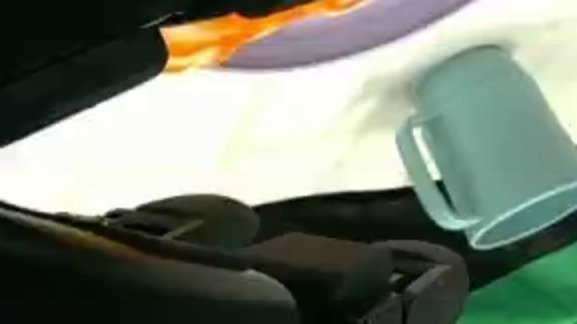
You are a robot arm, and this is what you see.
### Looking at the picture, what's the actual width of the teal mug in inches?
3.5 inches

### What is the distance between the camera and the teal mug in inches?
16.3 inches

